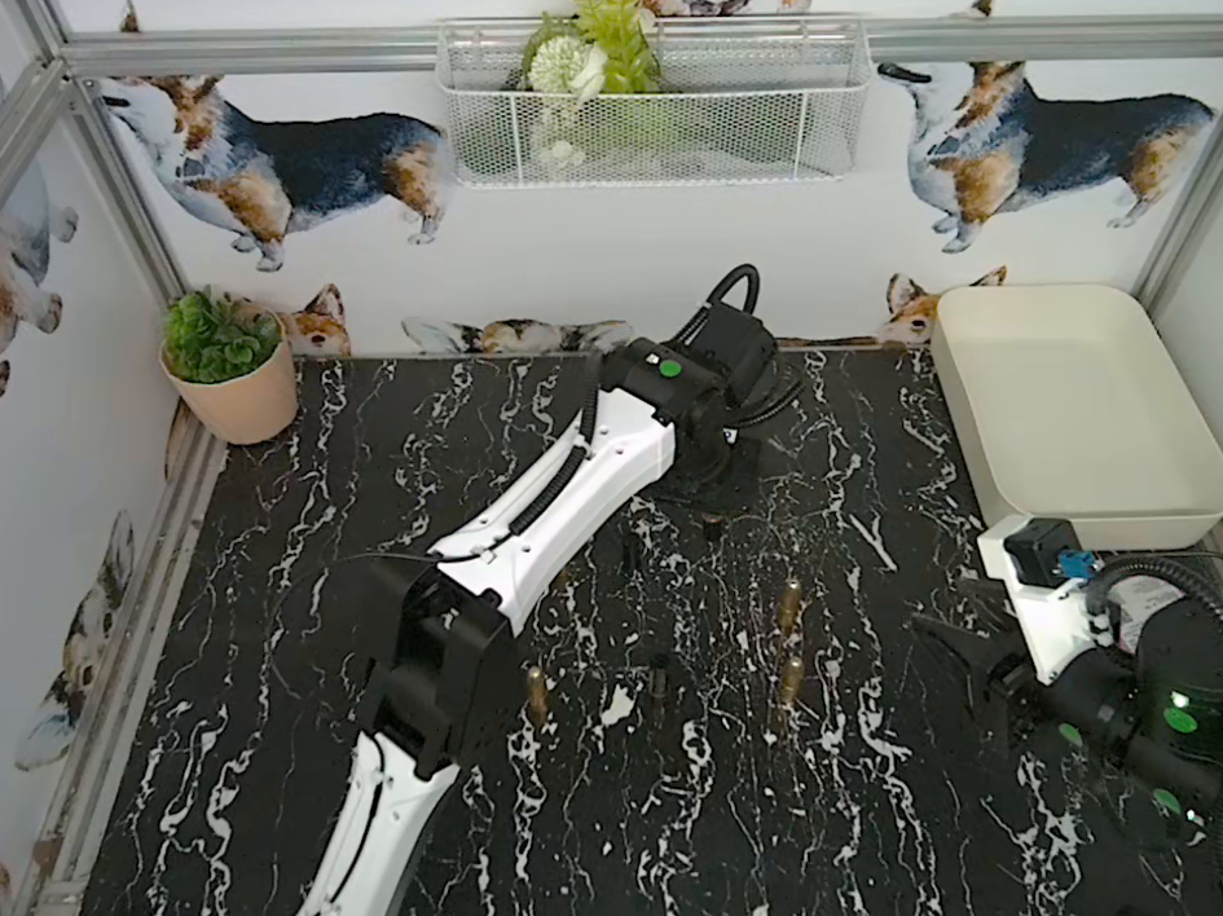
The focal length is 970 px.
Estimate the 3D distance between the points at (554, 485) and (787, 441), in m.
0.59
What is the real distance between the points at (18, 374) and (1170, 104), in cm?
117.4
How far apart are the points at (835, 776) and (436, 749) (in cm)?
45.1
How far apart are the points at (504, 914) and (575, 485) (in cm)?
43.6
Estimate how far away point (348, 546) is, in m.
1.06
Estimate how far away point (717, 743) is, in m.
0.92
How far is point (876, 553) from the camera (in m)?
1.05
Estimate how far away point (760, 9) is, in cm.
94.7
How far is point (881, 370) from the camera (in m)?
1.23
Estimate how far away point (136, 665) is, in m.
0.99
